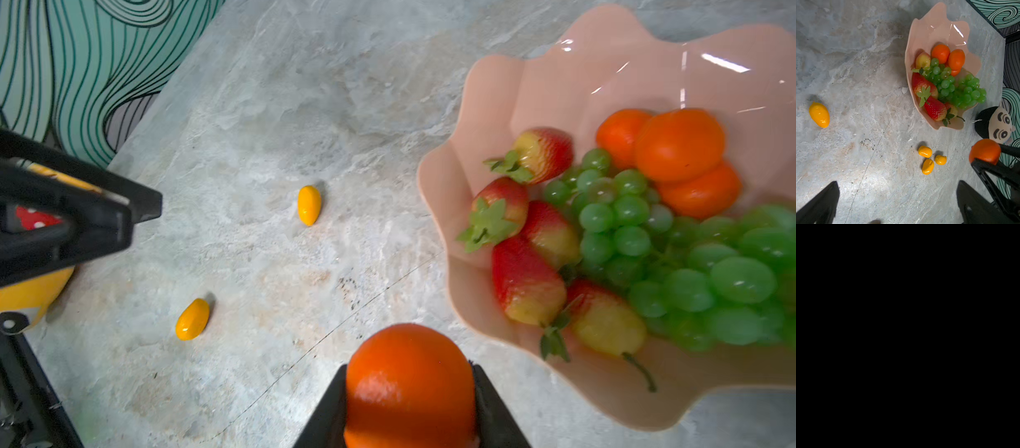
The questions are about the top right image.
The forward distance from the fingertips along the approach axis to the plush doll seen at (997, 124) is 27.8 centimetres.
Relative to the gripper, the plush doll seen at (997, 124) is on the right.
